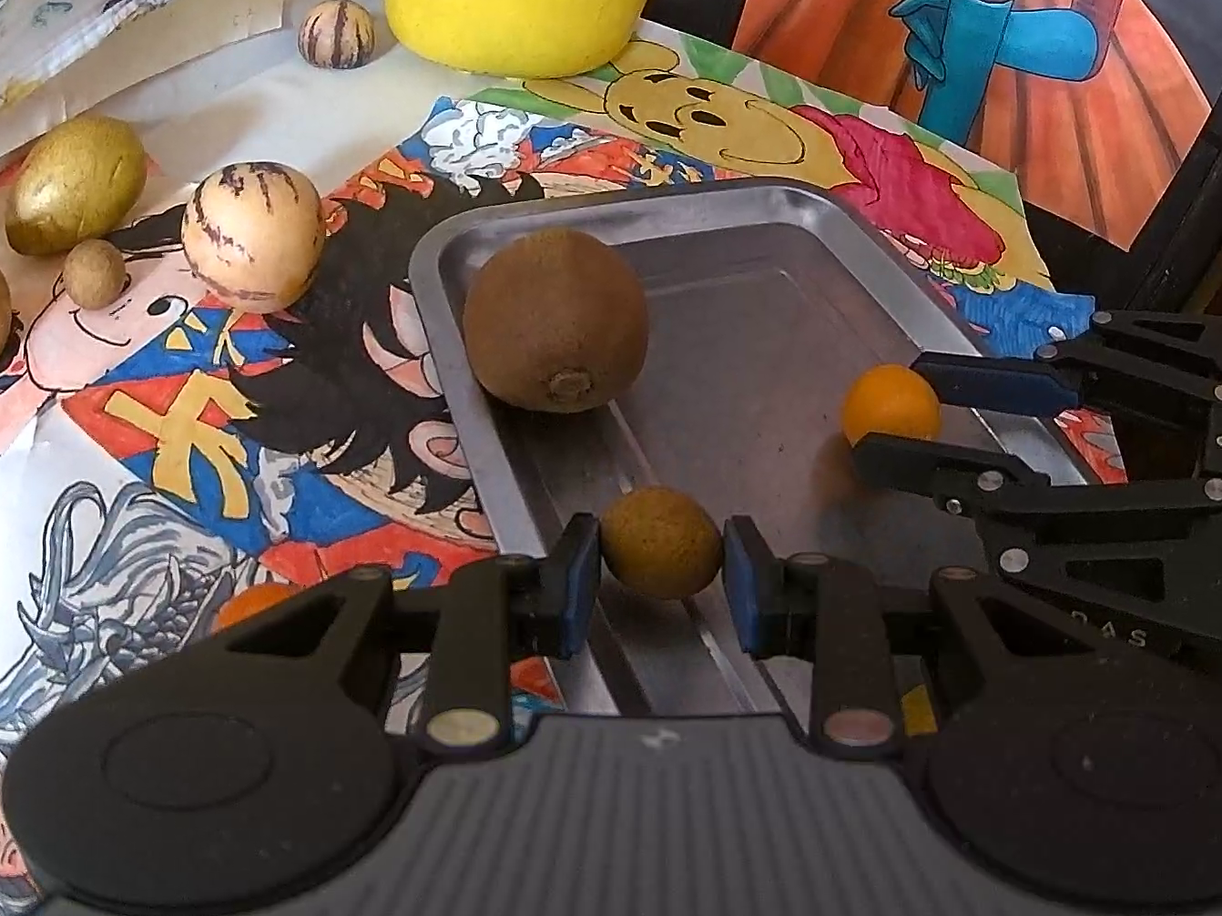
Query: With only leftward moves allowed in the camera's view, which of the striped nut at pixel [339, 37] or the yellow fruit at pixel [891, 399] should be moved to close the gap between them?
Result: the yellow fruit
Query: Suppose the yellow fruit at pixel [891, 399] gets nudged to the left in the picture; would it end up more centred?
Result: yes
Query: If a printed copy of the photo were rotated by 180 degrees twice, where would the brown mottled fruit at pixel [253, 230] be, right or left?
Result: left
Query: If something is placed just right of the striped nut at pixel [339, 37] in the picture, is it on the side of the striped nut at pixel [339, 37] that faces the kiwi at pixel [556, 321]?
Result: yes
